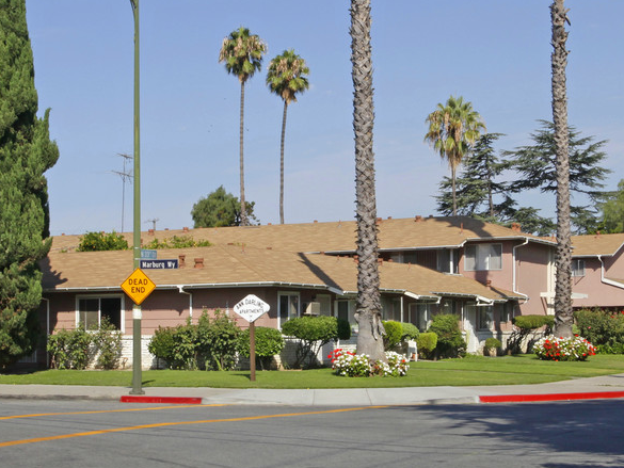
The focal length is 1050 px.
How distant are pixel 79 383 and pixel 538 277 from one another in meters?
31.3

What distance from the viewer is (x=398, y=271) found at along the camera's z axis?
1727 inches

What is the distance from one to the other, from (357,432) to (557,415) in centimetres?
484

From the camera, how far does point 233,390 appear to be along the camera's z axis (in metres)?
24.1

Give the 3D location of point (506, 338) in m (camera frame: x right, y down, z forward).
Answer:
(9.16, 4.93, 49.68)

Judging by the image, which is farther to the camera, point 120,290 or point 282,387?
point 120,290

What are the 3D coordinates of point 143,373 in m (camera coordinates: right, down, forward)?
(-4.66, 3.86, 28.90)

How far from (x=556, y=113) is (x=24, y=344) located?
20964 millimetres

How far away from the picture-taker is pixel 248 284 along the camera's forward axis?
31542 mm

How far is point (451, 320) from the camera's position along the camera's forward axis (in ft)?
135

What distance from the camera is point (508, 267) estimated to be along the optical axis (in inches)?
1965

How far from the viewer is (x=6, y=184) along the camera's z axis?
96.3 ft

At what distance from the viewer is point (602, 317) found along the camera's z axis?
48.0 metres

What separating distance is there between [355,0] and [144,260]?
404 inches

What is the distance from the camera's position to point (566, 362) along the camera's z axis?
3824 centimetres

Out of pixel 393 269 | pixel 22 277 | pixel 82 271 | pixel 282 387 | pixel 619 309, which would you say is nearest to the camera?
pixel 282 387

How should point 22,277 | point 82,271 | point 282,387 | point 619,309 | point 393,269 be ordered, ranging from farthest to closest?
point 619,309
point 393,269
point 82,271
point 22,277
point 282,387

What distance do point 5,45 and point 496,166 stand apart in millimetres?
53398

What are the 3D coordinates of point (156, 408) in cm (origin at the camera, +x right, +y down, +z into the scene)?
(-311, 349, 2087)

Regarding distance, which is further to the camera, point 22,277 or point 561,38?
point 561,38

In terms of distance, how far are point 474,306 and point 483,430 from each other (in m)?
32.5

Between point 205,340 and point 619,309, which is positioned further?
point 619,309

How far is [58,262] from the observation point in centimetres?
3797
